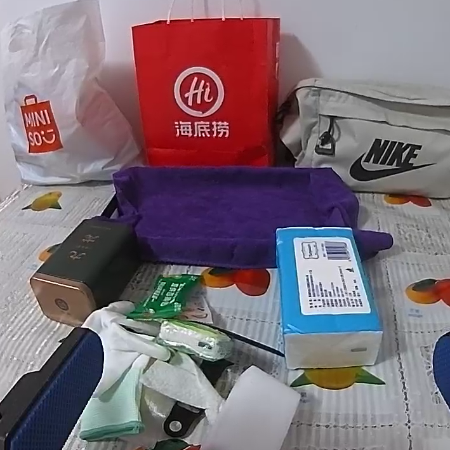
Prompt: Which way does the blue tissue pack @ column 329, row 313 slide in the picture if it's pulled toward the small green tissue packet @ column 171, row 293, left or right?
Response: left

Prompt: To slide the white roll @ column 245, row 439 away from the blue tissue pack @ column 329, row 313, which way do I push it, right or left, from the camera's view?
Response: left

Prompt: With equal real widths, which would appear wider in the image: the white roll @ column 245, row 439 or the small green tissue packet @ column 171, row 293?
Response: the white roll

